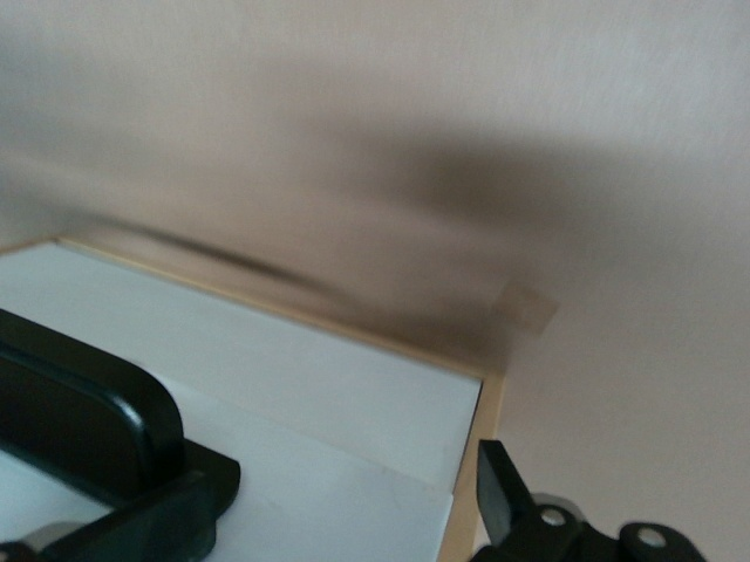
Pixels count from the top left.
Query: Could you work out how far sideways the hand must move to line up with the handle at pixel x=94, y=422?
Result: About 3 in to the left, I think.
